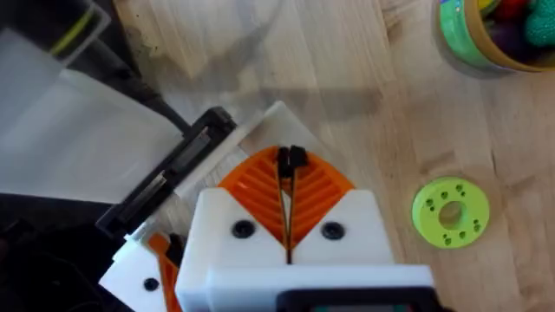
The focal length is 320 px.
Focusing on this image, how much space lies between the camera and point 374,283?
0.332ft

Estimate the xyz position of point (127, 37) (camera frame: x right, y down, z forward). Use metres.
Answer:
(-0.179, -0.133, 0.370)

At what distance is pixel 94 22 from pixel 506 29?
0.369 metres

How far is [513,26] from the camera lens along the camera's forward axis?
1.048 feet

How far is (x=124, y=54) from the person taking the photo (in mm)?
372

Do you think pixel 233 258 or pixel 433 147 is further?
pixel 433 147

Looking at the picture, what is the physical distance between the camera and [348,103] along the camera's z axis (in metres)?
0.382

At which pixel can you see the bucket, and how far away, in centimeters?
(486,35), 27.5 centimeters

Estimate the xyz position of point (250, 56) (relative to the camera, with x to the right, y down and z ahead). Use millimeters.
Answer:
(-37, -112, 374)

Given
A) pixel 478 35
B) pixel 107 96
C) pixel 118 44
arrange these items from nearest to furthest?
pixel 107 96 < pixel 478 35 < pixel 118 44

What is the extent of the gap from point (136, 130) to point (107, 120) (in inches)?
0.72

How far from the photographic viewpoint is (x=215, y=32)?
1.213ft

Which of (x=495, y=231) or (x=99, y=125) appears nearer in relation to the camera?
(x=99, y=125)

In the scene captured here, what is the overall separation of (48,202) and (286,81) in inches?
46.69

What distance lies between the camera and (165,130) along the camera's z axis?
0.586ft

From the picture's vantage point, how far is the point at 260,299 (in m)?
0.102

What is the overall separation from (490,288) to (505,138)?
0.199m

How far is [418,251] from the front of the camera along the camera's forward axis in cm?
40.8

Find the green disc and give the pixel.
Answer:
(449, 212)
